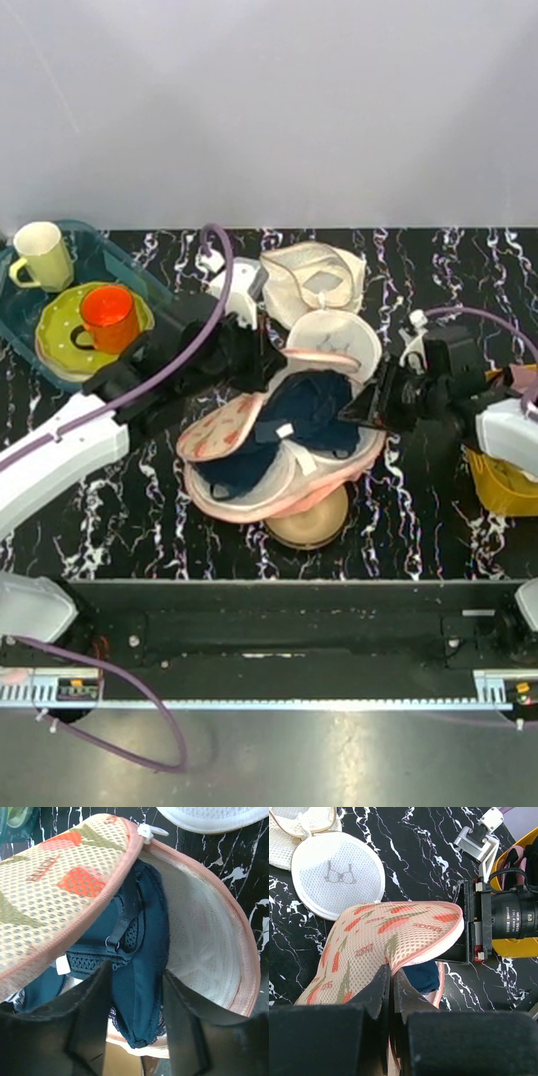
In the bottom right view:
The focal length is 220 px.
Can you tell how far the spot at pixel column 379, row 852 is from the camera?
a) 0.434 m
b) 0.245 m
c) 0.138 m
a)
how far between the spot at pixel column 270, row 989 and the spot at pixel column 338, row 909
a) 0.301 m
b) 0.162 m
b)
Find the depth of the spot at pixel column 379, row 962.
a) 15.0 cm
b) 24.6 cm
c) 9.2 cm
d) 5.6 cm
a)
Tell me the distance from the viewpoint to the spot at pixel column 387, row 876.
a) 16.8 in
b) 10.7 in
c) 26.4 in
a)
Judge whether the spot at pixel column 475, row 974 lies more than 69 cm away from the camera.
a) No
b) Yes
a)
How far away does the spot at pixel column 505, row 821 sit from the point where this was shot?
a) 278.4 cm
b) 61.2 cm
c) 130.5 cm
b)
